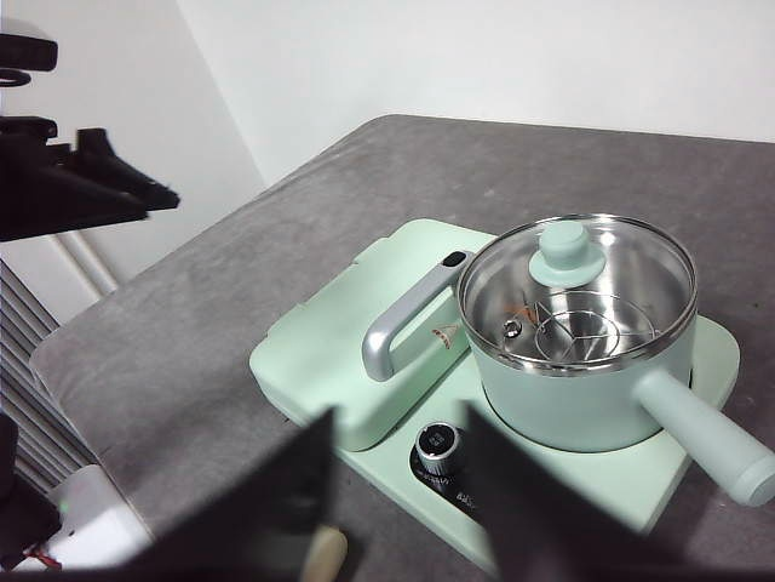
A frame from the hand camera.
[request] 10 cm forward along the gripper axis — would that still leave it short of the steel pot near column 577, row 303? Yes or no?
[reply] Yes
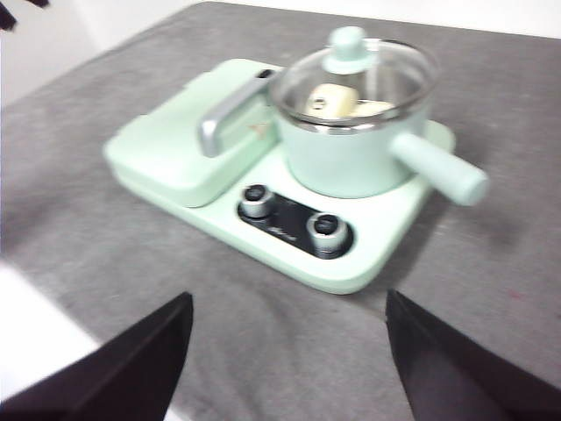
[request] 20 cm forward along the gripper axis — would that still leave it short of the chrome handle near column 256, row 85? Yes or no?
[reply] Yes
